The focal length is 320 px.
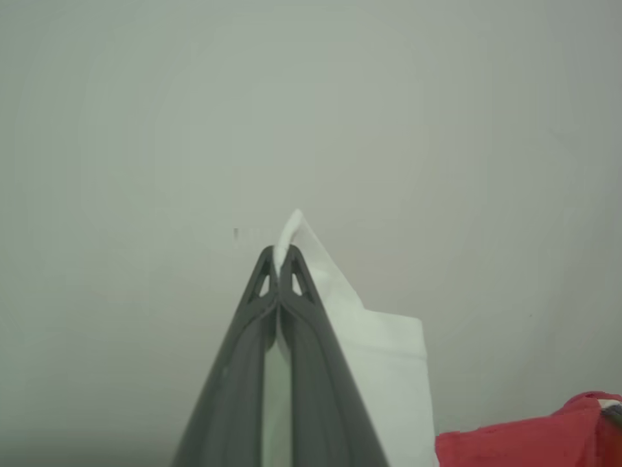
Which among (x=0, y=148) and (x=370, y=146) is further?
(x=370, y=146)

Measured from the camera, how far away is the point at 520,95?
1.547 ft

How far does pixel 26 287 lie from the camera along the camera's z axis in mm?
279

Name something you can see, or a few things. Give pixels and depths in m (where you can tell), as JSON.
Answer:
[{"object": "plain pale wall", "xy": [118, 130], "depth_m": 0.281}, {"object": "garment", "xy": [377, 363]}]

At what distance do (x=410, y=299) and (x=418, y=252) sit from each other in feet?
0.247

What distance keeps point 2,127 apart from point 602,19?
0.811 m

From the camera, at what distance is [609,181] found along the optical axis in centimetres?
59.9

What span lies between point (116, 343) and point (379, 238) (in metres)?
0.353

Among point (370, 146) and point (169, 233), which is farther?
point (370, 146)

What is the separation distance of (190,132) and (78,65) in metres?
0.111

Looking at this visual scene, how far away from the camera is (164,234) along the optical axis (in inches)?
12.65

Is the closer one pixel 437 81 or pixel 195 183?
pixel 195 183

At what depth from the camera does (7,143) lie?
0.246m

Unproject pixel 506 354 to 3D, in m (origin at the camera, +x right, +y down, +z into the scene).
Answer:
(0.377, 0.234, 0.626)

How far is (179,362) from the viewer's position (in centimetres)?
36.6

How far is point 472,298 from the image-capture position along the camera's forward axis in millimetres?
539

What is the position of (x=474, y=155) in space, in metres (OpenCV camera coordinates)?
(0.225, -0.107, 0.459)

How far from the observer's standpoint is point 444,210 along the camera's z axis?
46.4 cm
